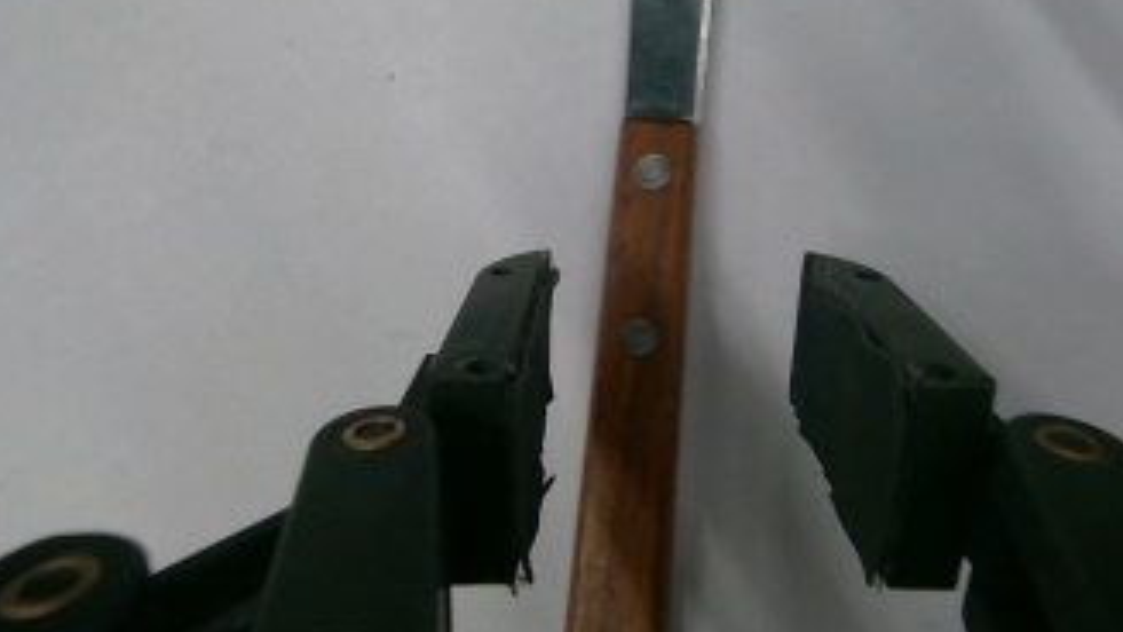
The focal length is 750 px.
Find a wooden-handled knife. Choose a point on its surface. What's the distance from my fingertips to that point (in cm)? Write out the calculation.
Where the fingertips would meet: at (659, 298), depth ≈ 11.2 cm
Wooden-handled knife: at (630, 479), depth ≈ 11.4 cm
Forward = object depth - fingertip depth = 11.4 - 11.2 = 0.2 cm
Right of the fingertips ≈ -0.4 cm
Down from the fingertips ≈ 2.8 cm
Total distance = √(forward² + right² + down²) = √(0.2² + (-0.4)² + 2.8²) = 2.8 cm
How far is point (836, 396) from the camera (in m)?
0.084
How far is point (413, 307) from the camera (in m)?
0.133
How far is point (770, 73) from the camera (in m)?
0.129
